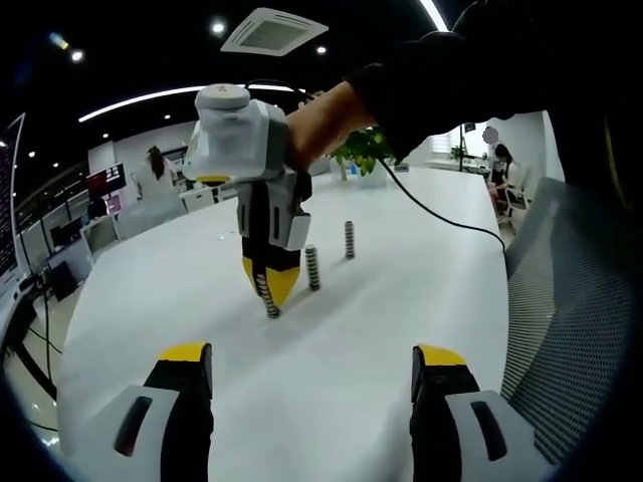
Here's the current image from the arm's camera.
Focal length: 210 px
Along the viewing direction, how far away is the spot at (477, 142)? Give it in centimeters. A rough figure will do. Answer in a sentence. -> It's roughly 216 cm from the lens.
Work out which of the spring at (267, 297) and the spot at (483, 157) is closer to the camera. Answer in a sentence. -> The spring at (267, 297) is in front.
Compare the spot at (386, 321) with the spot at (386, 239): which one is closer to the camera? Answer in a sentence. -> Pretty sure it's the spot at (386, 321).
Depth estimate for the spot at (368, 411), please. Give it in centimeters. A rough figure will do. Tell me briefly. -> Maybe 12 cm.
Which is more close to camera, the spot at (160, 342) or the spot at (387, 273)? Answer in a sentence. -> The spot at (160, 342) sits closer.
